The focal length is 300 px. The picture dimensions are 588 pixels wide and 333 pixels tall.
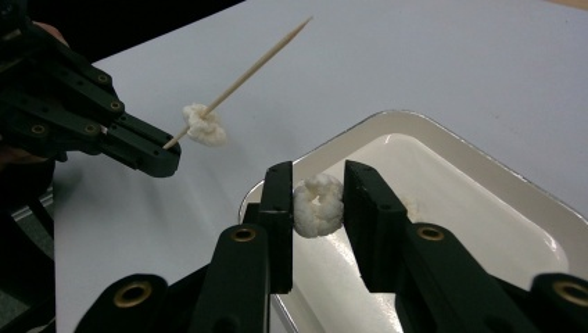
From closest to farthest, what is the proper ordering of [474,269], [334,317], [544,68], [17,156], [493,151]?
[474,269], [334,317], [17,156], [493,151], [544,68]

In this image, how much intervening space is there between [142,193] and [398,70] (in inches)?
9.93

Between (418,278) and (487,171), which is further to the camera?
(487,171)

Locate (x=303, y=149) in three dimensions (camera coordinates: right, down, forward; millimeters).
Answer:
(8, -13, 241)

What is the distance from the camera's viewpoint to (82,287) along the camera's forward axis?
0.194 m

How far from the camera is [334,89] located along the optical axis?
0.929ft

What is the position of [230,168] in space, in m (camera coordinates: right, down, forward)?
(-0.050, 0.002, 0.241)

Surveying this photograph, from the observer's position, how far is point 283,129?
0.853 feet

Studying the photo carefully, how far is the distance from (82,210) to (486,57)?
37.2cm

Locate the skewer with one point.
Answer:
(257, 63)

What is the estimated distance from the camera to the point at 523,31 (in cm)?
29.1

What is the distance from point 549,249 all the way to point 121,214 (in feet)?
0.909

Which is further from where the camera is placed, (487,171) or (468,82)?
(468,82)

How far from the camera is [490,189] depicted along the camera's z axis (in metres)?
0.186

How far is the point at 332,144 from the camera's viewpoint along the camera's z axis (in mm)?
217

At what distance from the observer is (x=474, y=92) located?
0.249 m

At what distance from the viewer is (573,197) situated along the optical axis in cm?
17.7

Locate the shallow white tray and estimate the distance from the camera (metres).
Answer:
[443,131], 0.204 metres

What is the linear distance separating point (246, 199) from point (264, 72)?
17.0 cm
